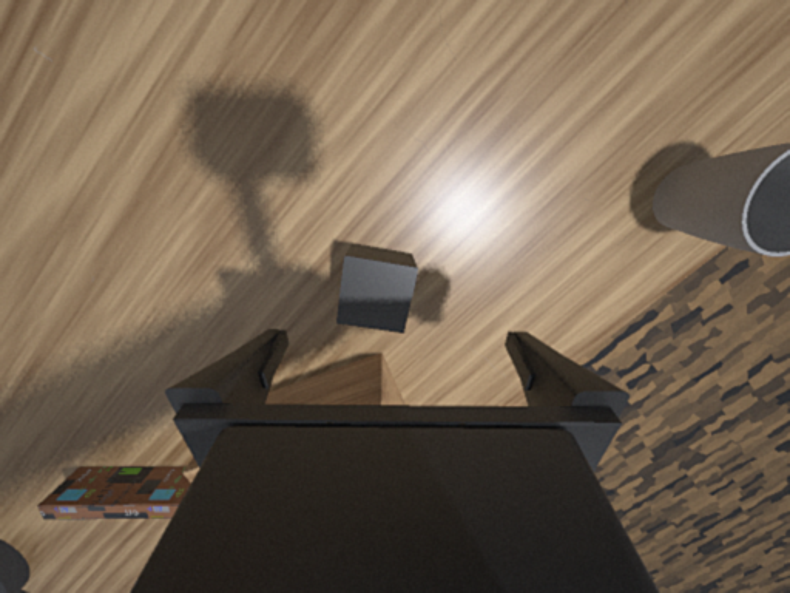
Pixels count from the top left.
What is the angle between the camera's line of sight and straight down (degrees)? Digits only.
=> 20
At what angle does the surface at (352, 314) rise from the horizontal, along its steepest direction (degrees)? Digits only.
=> 0
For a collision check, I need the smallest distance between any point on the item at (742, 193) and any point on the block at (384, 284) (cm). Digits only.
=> 13.6
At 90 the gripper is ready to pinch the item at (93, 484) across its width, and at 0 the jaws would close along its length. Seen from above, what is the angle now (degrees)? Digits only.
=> 2
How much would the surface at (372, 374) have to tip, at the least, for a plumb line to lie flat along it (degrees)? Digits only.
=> 0
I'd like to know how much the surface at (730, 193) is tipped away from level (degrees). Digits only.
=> 87
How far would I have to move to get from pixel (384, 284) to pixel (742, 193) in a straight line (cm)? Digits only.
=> 15.6
